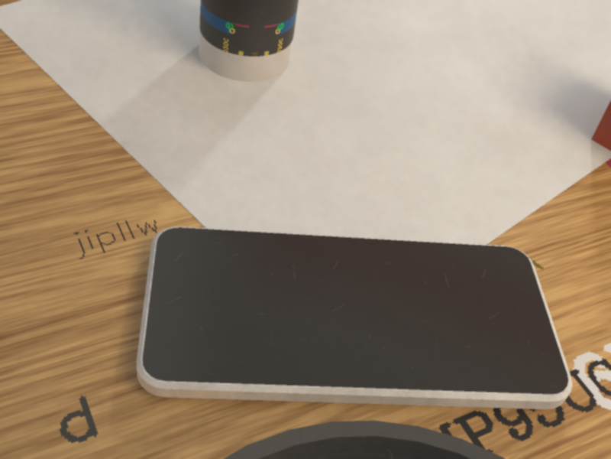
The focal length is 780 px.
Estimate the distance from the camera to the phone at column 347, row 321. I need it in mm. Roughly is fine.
283 mm
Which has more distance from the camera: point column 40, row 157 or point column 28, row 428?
point column 40, row 157
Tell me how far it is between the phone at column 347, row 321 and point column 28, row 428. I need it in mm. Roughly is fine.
113 mm
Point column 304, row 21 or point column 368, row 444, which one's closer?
point column 368, row 444
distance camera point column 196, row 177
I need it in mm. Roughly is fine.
337 mm
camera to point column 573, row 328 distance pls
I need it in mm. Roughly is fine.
305 mm
